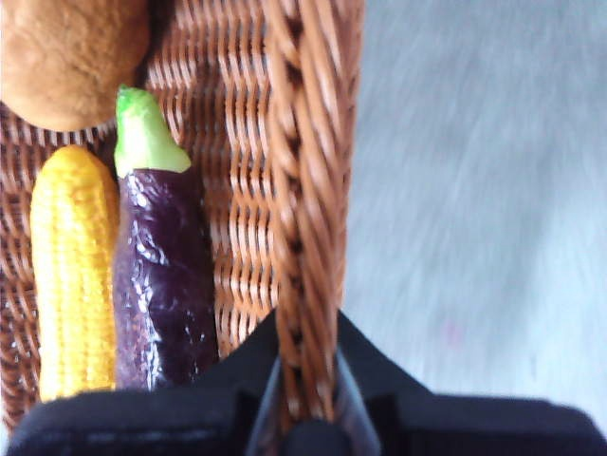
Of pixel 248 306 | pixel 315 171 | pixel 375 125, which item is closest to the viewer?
pixel 315 171

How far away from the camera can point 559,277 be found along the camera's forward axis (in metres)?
0.192

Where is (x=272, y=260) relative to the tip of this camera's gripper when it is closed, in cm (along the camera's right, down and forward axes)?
(-1.5, -1.3, 2.9)

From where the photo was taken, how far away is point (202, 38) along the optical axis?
0.544 feet

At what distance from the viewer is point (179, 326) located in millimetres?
151

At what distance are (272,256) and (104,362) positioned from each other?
88 mm

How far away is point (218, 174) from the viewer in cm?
16.6

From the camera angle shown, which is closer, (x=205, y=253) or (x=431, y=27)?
(x=205, y=253)

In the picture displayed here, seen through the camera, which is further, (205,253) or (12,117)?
(12,117)

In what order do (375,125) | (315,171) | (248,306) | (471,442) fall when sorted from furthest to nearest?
1. (375,125)
2. (248,306)
3. (315,171)
4. (471,442)

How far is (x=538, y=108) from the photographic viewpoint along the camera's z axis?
18.6cm

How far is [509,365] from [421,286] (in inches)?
2.13

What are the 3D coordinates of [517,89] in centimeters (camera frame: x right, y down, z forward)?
(9.0, -6.0, 18.9)

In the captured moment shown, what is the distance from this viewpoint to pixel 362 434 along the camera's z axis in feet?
0.223

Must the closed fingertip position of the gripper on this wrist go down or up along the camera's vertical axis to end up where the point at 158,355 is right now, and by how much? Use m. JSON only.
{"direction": "down", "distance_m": 0.019}

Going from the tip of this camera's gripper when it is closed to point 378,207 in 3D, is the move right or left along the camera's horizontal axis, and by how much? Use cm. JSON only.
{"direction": "right", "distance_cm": 3.5}

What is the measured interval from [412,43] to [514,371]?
16.4cm

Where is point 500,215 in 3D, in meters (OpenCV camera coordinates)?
(0.087, -0.005, 0.198)

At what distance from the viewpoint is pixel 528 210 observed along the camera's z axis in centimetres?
19.3

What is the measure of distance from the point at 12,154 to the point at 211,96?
0.361 ft

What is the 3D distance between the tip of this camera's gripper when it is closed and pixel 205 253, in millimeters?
54

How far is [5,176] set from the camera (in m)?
0.204

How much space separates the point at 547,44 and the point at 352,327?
0.510ft

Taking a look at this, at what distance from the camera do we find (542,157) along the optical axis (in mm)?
188

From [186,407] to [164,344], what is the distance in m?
0.102

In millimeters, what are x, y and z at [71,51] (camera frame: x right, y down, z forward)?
(-90, -66, 161)

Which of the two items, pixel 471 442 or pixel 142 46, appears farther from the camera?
pixel 142 46
